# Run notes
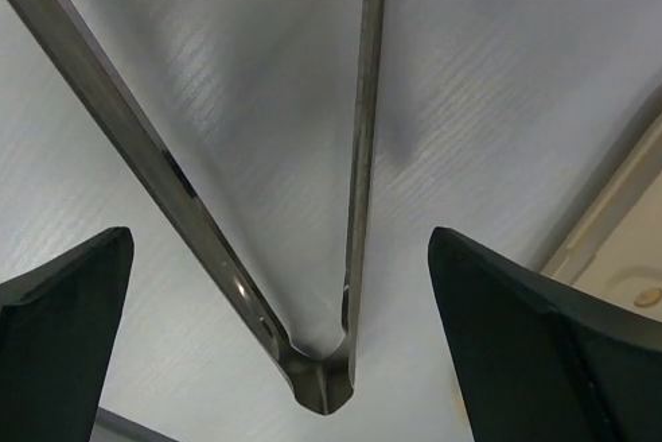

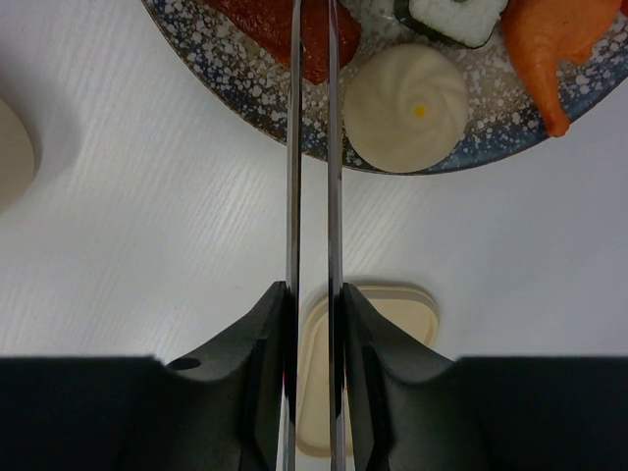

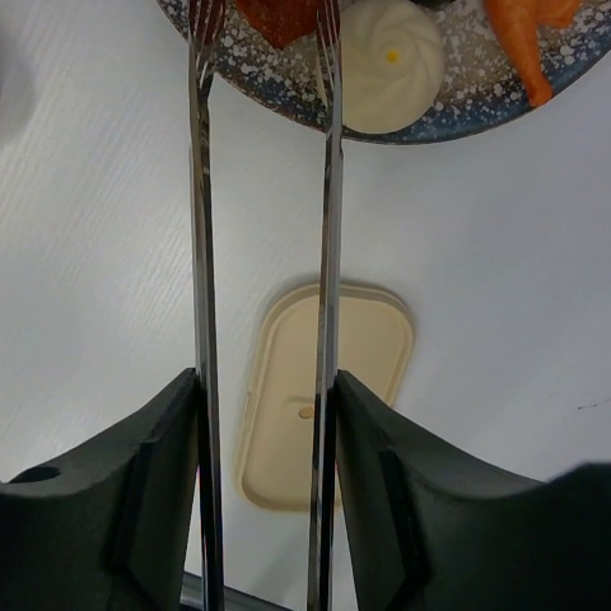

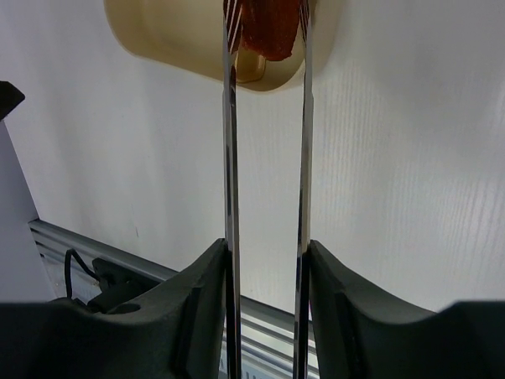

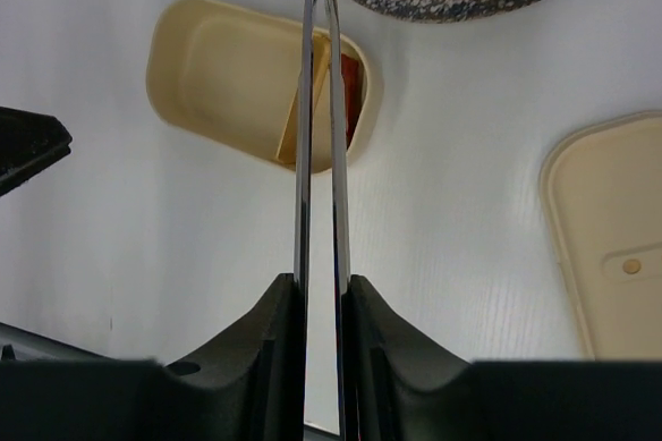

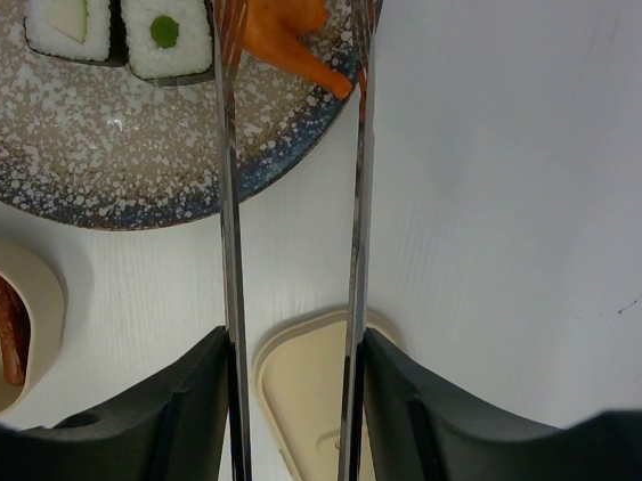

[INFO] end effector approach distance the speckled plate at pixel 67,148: 131 mm.
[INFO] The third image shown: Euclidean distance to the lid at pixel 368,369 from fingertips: 194 mm.
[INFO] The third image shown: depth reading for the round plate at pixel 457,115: 254 mm.
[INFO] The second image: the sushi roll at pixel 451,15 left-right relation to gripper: Right.
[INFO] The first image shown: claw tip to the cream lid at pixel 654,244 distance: 127 mm.
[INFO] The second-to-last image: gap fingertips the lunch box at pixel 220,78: 288 mm.
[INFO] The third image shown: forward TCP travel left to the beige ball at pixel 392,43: 141 mm.
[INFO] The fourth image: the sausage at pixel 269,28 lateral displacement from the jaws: 1 mm to the right.
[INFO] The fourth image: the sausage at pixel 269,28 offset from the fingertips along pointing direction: 99 mm.
